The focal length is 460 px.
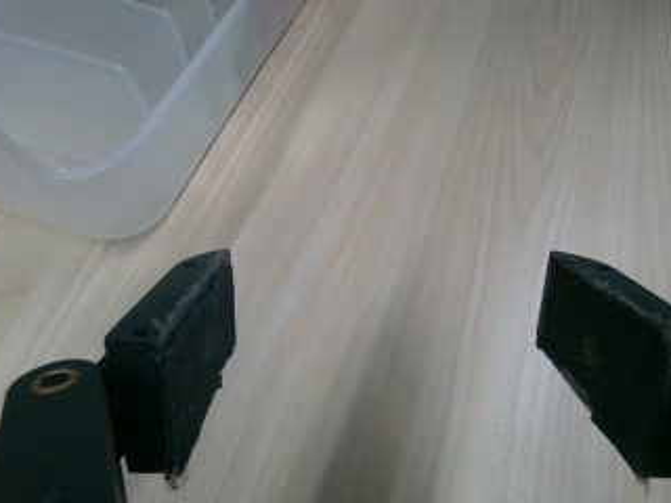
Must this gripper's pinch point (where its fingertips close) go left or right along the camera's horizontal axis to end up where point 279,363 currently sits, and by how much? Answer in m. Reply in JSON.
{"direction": "left", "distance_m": 0.032}

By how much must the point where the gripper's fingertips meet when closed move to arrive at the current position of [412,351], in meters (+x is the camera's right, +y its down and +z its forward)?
(0.014, 0.028, 0.048)

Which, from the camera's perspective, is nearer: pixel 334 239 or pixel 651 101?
pixel 334 239

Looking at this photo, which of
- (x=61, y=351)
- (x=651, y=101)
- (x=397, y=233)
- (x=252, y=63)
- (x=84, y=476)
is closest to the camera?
(x=84, y=476)

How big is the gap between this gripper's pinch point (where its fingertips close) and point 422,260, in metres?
0.07

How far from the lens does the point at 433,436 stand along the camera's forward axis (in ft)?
0.48

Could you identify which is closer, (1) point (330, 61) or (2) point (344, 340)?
(2) point (344, 340)

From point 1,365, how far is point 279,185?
117 millimetres

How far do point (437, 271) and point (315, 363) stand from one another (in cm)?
5.9

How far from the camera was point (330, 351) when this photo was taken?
160 millimetres

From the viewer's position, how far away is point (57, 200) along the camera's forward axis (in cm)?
14.4

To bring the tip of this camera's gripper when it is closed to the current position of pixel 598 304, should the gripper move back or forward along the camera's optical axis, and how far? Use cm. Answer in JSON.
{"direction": "back", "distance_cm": 3.0}

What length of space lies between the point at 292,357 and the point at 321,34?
0.17m

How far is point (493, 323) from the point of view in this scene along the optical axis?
16.7cm

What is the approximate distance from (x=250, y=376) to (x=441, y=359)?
6.7cm

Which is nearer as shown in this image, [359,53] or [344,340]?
[344,340]

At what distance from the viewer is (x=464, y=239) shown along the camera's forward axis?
18.4cm

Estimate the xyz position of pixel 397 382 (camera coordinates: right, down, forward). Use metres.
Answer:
(0.021, 0.045, 0.156)

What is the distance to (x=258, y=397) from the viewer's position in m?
0.15

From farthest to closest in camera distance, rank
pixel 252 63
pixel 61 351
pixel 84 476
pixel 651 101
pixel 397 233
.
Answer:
pixel 651 101 > pixel 252 63 > pixel 397 233 > pixel 61 351 > pixel 84 476

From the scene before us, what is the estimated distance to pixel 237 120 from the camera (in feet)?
0.69

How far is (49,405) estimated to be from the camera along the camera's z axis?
61 mm

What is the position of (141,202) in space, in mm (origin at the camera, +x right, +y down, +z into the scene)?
(-67, -17, 159)

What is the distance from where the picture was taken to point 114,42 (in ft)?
0.58

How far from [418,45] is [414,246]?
0.12 meters

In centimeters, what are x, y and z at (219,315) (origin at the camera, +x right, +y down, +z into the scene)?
(-2.3, 1.3, 9.0)

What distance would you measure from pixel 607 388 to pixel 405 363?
8.3 cm
